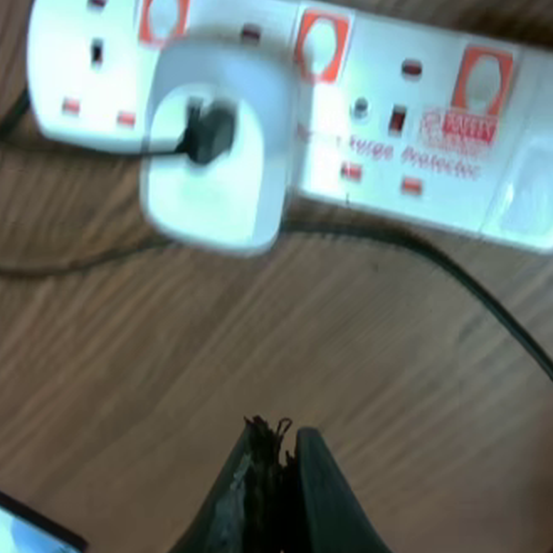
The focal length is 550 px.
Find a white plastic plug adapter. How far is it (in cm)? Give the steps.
Position in the image: (215, 189)
Edges: (201, 244), (238, 39)
Apparent size = √((238 - 201)² + (244 - 39)²) = 208 px
True size ≈ 6.8 cm
Distance from the camera = focal length · true size / apparent size = 550 · 6.8 / 208 = 18.0 cm
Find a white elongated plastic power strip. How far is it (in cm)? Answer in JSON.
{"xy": [533, 121], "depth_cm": 18.3}
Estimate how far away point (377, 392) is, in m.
0.288
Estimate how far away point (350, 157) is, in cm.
19.9
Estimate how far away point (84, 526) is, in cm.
39.6
